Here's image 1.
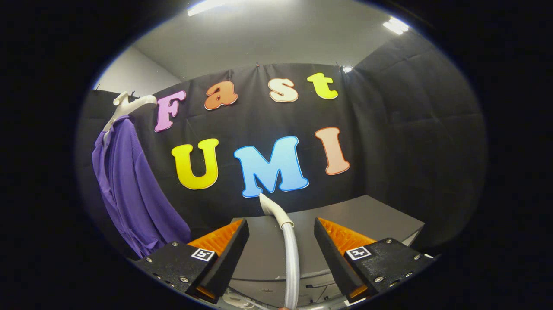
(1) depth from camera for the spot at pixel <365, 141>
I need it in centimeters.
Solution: 72.6
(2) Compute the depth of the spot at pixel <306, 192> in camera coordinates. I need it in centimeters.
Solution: 71.3
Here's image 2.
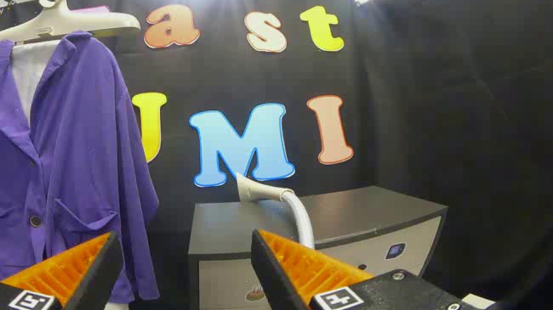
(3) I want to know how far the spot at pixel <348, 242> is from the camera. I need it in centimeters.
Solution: 44.9
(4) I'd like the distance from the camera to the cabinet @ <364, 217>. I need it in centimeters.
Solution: 54.4
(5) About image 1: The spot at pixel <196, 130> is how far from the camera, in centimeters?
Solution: 73.1
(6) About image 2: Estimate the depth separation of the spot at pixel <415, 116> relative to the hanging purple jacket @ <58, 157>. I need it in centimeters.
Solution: 66.1
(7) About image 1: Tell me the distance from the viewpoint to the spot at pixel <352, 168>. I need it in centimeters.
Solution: 74.0
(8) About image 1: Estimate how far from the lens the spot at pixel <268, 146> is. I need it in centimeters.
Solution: 74.5
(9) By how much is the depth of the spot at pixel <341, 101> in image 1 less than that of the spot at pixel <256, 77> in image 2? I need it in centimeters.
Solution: 25.1
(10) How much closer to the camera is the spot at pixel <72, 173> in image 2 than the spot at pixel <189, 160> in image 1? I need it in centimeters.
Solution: 33.9
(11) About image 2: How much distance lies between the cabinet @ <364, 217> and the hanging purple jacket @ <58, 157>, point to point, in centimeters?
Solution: 57.5
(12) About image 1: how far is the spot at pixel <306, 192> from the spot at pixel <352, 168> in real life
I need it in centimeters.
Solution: 31.4
